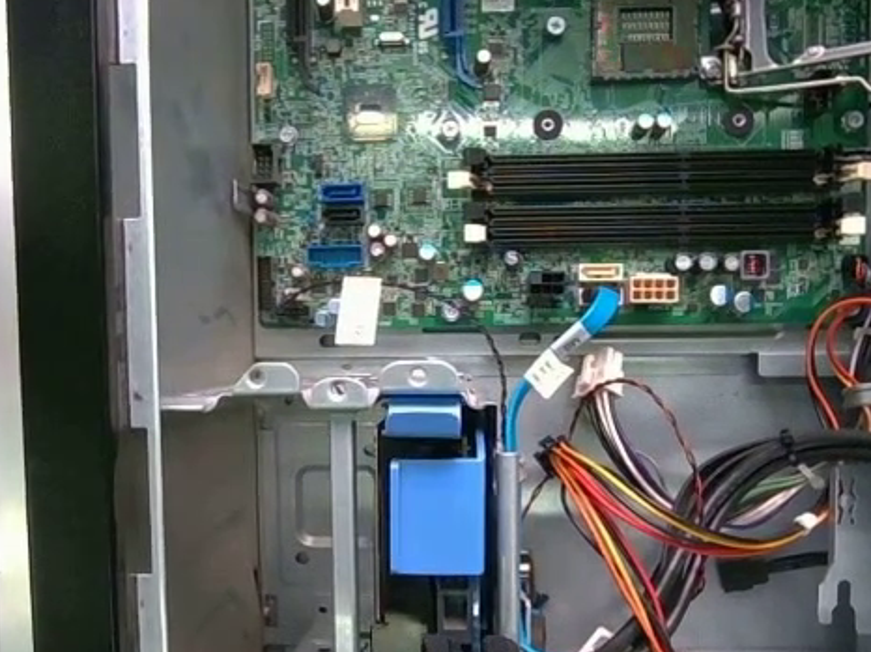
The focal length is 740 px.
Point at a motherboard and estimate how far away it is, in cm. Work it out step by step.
Pixel: (503, 127)
Opposite edges: (255, 128), (866, 128)
Apparent span = 866 − 255 = 611 px
True span ≈ 24.7 cm
Depth = focal length × true span ÷ apparent span = 740 × 24.7 ÷ 611 = 29.9 cm
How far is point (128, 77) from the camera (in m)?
0.16
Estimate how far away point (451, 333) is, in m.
0.31
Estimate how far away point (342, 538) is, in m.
0.17
